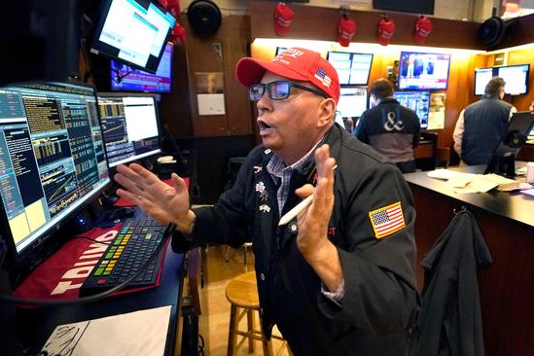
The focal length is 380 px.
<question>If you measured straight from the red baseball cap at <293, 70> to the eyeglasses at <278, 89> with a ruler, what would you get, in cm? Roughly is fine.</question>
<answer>Roughly 6 cm.</answer>
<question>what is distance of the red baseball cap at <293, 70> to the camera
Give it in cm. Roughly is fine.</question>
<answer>Around 94 cm.</answer>
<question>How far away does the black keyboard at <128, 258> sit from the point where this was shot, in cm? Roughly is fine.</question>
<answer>94 cm or so.</answer>
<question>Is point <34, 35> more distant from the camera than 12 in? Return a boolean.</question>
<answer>True</answer>
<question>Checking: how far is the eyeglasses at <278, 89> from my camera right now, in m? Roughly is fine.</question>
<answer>0.95 m.</answer>
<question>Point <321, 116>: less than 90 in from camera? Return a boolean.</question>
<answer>True</answer>
